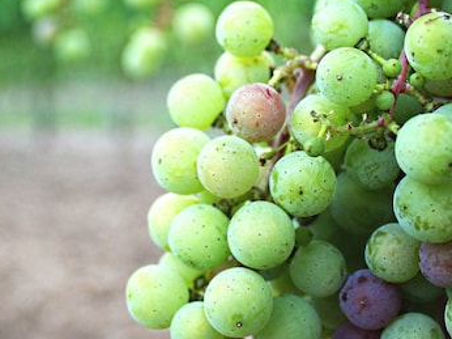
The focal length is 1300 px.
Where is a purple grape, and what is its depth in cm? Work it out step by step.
Position in the image: (369, 300)
Edges: (342, 285), (396, 314)
Size in pixels = √((396 − 342)² + (314 − 285)²) = 61 px
Actual size ≈ 1.2 cm
Depth = focal length × actual size / size in pixels = 1300 × 1.2 / 61 = 25.6 cm
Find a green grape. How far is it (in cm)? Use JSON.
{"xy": [433, 208], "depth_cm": 23.1}
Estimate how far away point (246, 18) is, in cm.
26.9
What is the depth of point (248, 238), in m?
0.242
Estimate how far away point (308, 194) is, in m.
0.241
